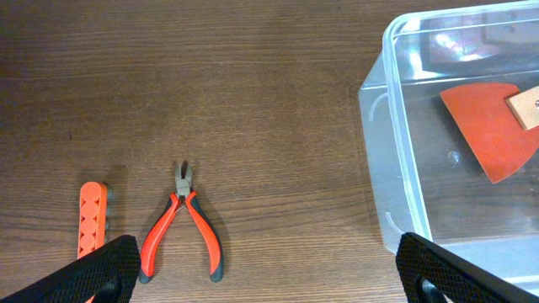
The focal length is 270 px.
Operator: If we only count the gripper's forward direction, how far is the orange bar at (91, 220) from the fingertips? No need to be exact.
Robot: Approx. 12 cm.
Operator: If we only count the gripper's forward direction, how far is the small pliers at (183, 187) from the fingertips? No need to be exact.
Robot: Approx. 15 cm.
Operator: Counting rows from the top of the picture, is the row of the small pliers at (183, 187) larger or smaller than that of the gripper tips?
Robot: The row number is smaller for the small pliers at (183, 187).
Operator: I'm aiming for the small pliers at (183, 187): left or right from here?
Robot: It's left for the small pliers at (183, 187).
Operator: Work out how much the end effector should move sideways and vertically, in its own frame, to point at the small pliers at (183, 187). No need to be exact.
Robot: You'd move 8 cm left and 7 cm down.
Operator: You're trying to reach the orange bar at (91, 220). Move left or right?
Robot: Easy: left.
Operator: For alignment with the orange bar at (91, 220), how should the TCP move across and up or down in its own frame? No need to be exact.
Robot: Go 16 cm left and 9 cm down.
